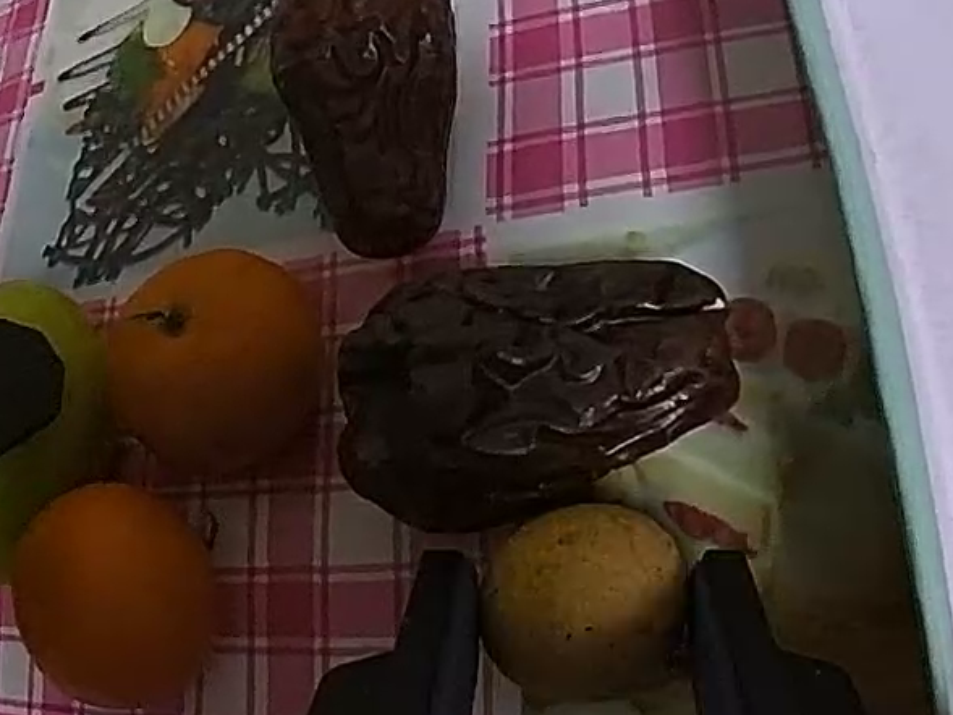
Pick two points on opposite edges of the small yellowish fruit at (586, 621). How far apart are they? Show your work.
Actual size ≈ 2.5 cm
Edges: (582, 503), (590, 700)
Size in pixels = √((590 − 582)² + (700 − 503)²) = 197 px
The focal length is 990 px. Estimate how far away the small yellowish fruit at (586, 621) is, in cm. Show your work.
Depth = focal length × actual size / size in pixels = 990 × 2.5 / 197 = 12.6 cm
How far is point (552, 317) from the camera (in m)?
0.131
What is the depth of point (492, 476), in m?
0.123
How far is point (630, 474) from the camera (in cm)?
14.3
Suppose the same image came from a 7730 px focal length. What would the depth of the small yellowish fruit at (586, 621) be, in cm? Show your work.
Depth = focal length × actual size / size in pixels = 7730 × 2.5 / 197 = 98.1 cm
